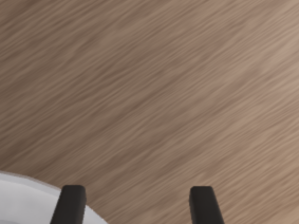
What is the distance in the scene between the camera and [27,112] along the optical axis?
0.658 feet

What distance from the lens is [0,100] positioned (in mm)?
196

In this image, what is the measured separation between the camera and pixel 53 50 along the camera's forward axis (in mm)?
196

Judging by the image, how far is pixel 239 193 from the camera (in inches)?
9.36

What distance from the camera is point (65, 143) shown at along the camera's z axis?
0.683 ft
